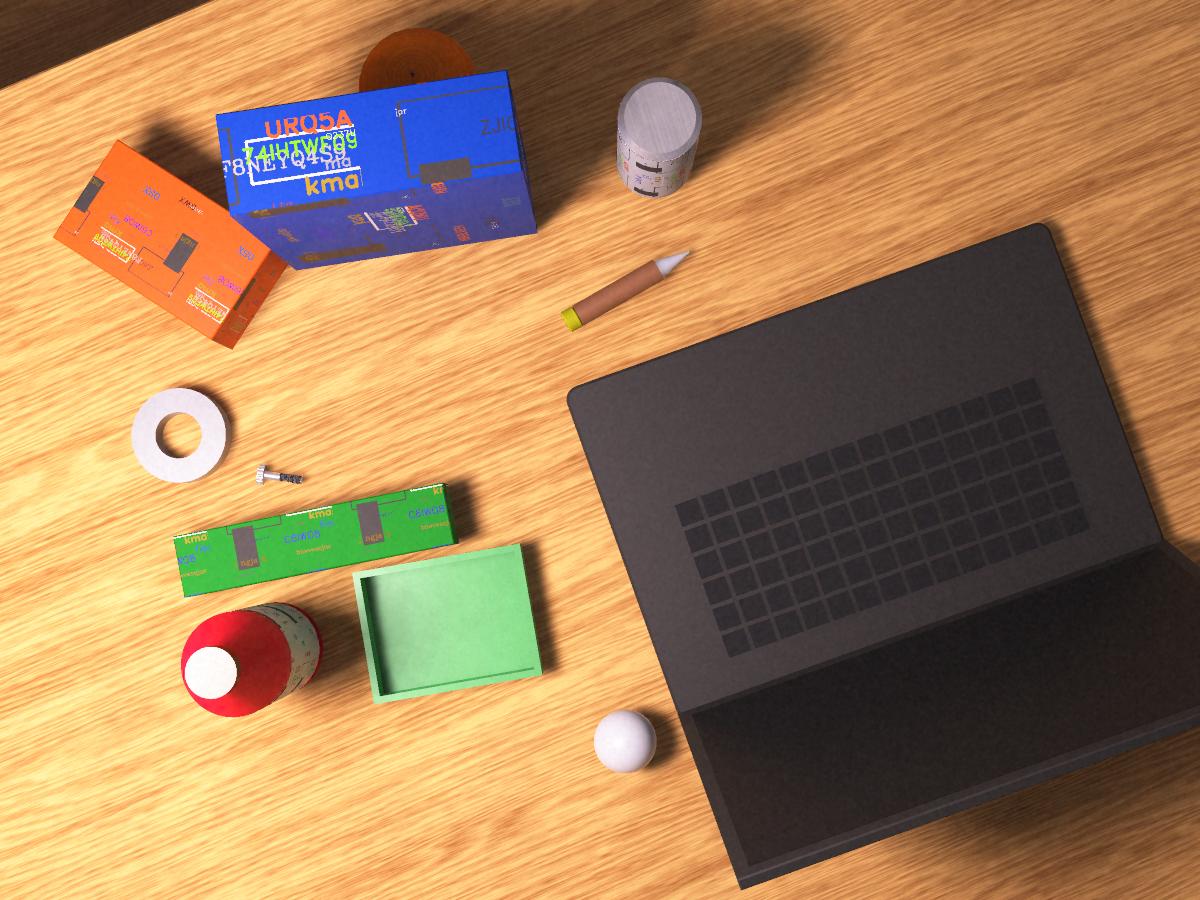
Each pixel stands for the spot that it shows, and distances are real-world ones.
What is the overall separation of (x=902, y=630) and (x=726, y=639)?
4.76 inches

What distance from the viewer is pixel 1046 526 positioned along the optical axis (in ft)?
3.99

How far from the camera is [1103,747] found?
1.01 m

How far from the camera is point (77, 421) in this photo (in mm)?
1234

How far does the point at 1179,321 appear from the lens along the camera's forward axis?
1.23 m

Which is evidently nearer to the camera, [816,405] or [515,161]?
[515,161]

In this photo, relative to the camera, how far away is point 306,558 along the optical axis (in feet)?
3.90

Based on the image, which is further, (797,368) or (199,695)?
(797,368)

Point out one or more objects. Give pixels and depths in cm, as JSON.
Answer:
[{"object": "bottle", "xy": [250, 658], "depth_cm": 105.5}, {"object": "ball", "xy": [625, 741], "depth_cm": 118.0}]

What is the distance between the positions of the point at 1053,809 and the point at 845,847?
0.28m

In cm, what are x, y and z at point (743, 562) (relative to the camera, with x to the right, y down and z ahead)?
(9.8, 7.7, 121.5)

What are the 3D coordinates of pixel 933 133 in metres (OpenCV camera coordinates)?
(0.234, -0.222, 1.240)

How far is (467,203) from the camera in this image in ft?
3.58

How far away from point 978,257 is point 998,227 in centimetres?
3.1

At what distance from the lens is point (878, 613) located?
3.983 ft

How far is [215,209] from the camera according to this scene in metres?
1.17

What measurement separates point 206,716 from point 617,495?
1.059 ft
